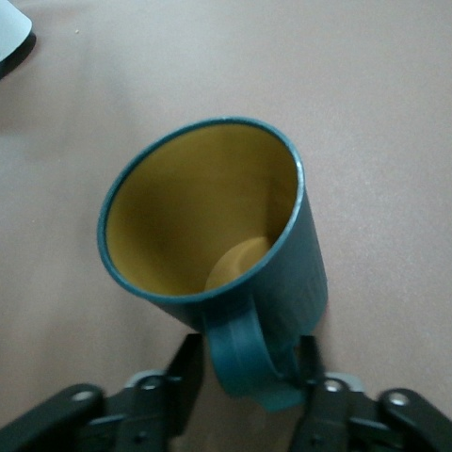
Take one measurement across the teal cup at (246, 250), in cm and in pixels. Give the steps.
Actual size: about 6.1 cm
Endpoints: (178, 319), (305, 192)
Size in the image = sqrt((305 - 178)^2 + (319 - 192)^2) = 180 px
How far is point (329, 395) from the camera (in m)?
0.112
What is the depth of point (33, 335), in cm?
23.7
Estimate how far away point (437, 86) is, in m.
0.268
